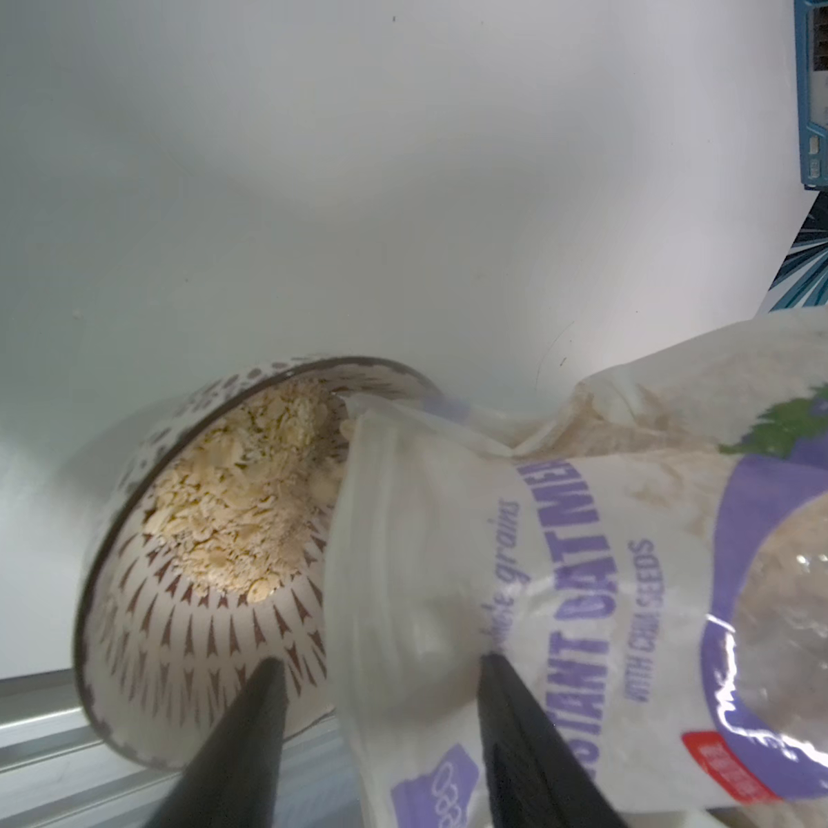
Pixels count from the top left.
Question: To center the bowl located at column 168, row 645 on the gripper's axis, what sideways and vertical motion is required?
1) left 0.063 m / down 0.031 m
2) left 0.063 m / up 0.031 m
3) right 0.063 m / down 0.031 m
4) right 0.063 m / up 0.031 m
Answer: 1) left 0.063 m / down 0.031 m

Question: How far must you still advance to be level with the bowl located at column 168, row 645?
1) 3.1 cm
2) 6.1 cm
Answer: 1) 3.1 cm

